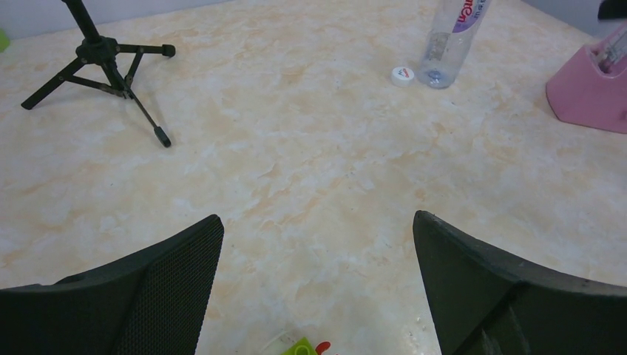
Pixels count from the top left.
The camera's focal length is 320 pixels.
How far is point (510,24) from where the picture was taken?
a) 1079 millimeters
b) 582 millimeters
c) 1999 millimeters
b
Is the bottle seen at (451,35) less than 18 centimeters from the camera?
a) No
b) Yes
a
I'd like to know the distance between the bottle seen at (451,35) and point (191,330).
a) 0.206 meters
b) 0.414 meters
b
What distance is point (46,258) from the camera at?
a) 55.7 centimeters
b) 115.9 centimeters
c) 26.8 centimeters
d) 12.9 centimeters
c
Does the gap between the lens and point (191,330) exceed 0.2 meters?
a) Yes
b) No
b
